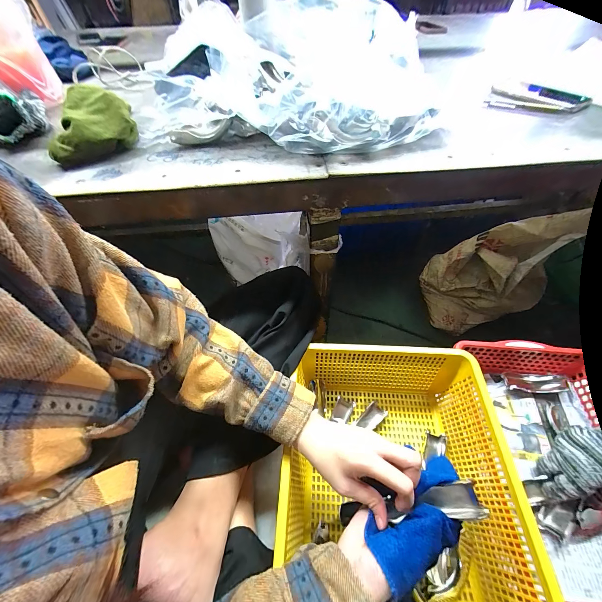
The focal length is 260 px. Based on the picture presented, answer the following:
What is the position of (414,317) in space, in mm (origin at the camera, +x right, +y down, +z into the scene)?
(635, 91, 1452)

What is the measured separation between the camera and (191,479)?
36.0 centimetres

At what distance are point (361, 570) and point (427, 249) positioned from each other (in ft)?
4.003

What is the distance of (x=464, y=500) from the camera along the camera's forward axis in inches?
11.37

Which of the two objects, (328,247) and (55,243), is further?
(328,247)

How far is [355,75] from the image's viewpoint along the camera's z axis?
61.4 cm

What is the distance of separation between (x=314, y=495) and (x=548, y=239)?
3.765ft

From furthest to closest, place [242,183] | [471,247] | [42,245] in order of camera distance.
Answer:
[471,247], [242,183], [42,245]

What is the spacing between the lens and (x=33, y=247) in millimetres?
181

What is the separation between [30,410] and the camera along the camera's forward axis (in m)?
0.195

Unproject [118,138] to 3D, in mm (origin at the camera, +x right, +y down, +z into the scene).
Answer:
(-266, -236, 378)

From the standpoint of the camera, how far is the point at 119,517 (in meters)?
0.227

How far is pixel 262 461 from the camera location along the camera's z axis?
450mm

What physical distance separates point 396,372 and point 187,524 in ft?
1.292

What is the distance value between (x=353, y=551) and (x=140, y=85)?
0.918 m

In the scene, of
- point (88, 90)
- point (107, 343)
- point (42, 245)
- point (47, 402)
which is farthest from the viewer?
point (88, 90)

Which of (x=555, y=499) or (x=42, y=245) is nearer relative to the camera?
(x=42, y=245)

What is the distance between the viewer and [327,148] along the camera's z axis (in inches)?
14.64

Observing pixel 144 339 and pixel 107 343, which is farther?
pixel 144 339

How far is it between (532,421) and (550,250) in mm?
705

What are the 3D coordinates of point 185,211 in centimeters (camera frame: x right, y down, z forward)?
(-17.0, -13.2, 38.4)

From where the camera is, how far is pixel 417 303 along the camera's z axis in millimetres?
1409

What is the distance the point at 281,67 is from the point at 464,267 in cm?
102.0
